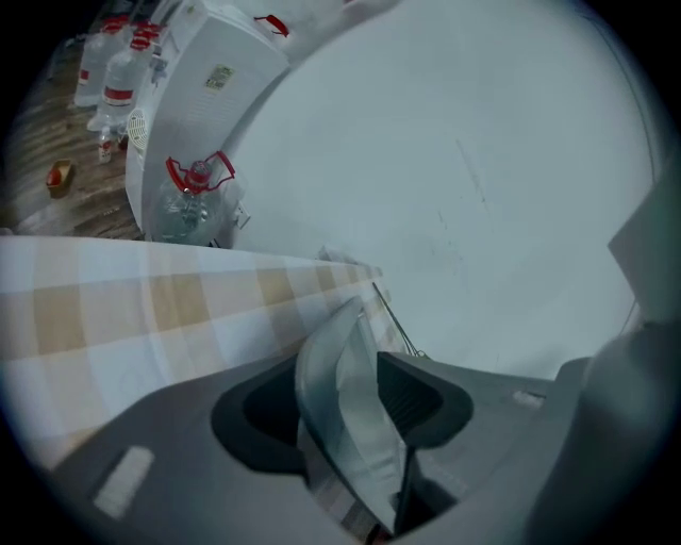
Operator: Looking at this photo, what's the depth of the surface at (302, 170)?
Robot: 40.0 centimetres
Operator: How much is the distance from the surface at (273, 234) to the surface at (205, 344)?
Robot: 51.1 centimetres
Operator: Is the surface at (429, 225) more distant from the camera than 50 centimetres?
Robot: no
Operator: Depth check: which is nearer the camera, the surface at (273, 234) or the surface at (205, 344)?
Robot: the surface at (205, 344)
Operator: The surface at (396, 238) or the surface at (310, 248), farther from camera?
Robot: the surface at (310, 248)
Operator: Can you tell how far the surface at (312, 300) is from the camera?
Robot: 16.3 centimetres
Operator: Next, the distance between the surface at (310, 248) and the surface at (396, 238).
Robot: 26.6 centimetres
